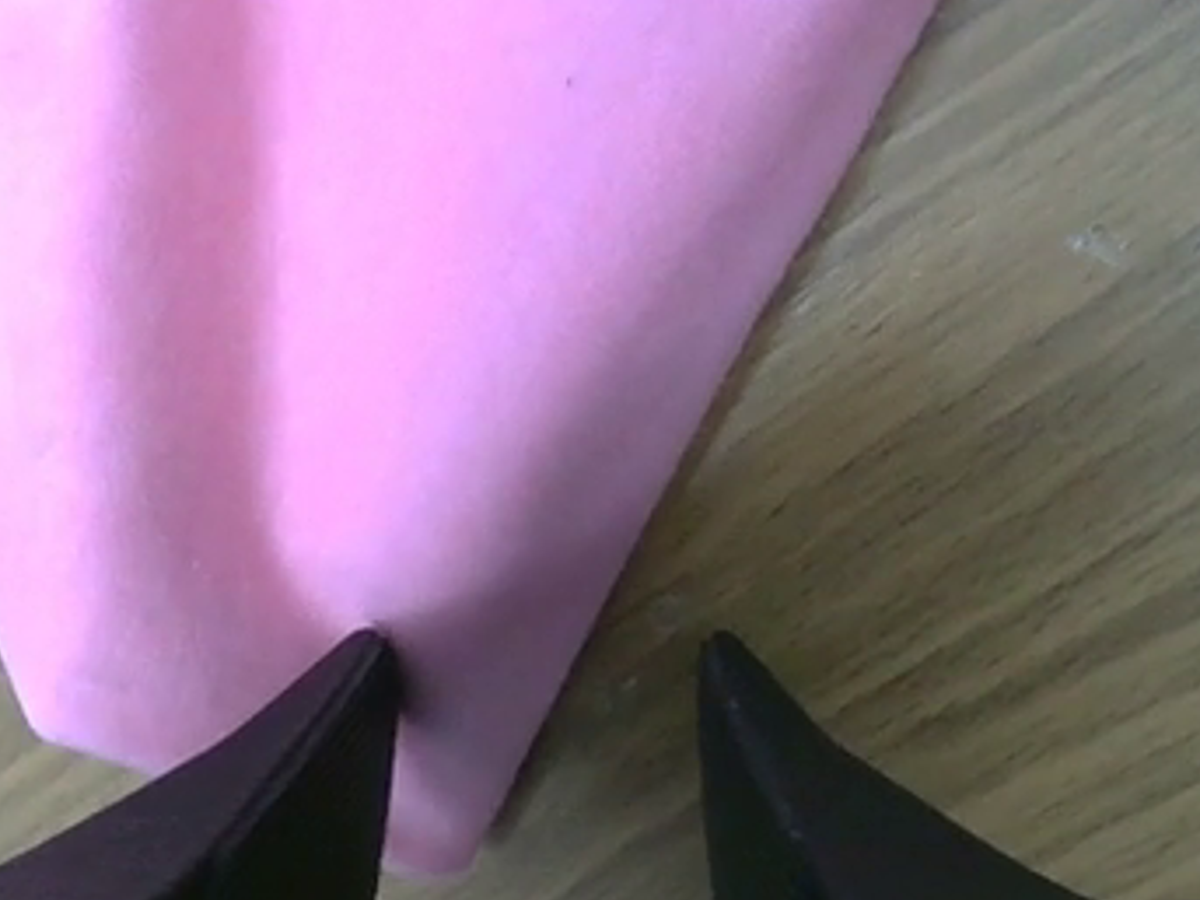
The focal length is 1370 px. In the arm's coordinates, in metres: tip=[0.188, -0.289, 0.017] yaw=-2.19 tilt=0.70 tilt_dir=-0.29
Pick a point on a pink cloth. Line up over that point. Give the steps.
Pink cloth: at (264, 96)
Going straight down, the gripper lands at: (555, 636)
Offset right in the image ≈ -0.032 m
Offset up in the image ≈ 0.058 m
Image right, in the arm's axes = (cos(yaw), sin(yaw)) = (cos(-2.19), sin(-2.19)) = (-0.580, -0.814)
Image up, in the arm's axes = (-sin(yaw), cos(yaw)) = (0.814, -0.580)
Move = offset right × image right + offset up × image up = -0.032 × (-0.580, -0.814) + 0.058 × (0.814, -0.580) = (0.066, -0.008) m
Target = tip + move = (0.188, -0.289) + (0.066, -0.008) = (0.254, -0.297) m
Distance to move = √(0.066² + (-0.008)²) = 0.066 m
Lined up to begin with (within 0.02 m)? 0.066 ≥ 0.02, so no
